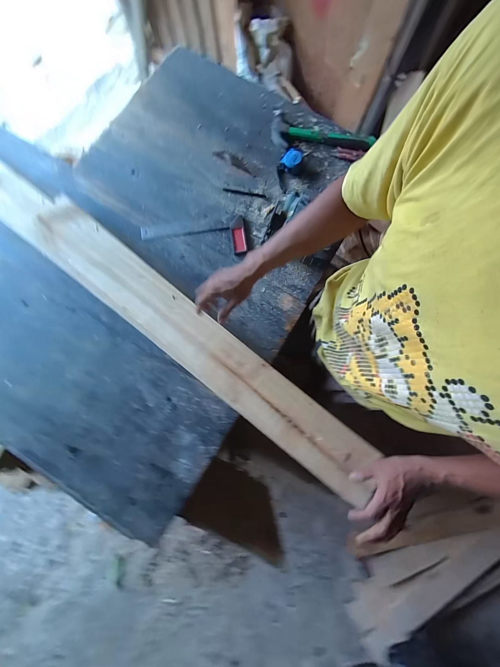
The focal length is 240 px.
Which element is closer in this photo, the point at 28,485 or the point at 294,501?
the point at 28,485

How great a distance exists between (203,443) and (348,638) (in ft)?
4.735

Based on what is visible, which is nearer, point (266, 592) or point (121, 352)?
point (121, 352)

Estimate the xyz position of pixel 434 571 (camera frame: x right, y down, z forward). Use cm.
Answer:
(88.9, 114.6, 117.8)

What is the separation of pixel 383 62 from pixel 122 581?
2.851 m

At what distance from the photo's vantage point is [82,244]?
0.660 meters

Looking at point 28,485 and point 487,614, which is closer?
point 28,485

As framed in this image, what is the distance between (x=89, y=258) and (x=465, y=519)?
6.446ft

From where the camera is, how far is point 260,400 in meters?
0.596

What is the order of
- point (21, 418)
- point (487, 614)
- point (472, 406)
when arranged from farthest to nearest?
point (487, 614)
point (21, 418)
point (472, 406)

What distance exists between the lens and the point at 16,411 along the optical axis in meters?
0.638

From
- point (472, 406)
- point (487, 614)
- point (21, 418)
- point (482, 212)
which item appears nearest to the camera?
point (482, 212)

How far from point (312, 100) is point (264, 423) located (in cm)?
168.6

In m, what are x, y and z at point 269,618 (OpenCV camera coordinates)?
(0.098, 1.417, 1.219)

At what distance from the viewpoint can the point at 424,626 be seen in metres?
1.087

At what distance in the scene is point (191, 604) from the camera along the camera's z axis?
4.040ft

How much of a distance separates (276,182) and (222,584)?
1.827 meters

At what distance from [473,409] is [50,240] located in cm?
91.7

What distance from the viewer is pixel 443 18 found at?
97.4 centimetres

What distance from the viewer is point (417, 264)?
22.9 centimetres

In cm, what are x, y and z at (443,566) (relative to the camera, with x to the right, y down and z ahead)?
(93.0, 112.5, 117.9)

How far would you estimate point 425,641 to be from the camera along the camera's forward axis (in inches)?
41.02

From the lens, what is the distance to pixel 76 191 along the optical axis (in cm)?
74.2
